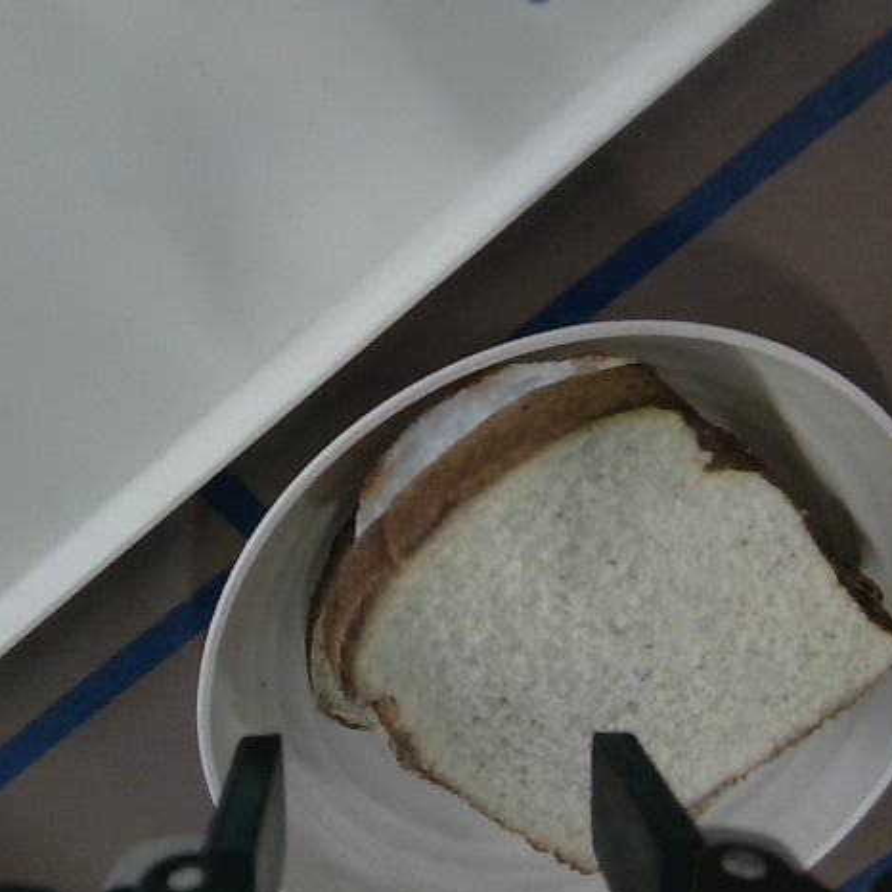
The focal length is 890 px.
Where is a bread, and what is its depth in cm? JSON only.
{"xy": [598, 565], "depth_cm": 18.8}
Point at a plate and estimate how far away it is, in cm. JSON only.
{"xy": [385, 843], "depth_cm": 25.9}
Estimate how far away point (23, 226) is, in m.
0.19
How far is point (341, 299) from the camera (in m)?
0.20
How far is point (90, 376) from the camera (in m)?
0.20
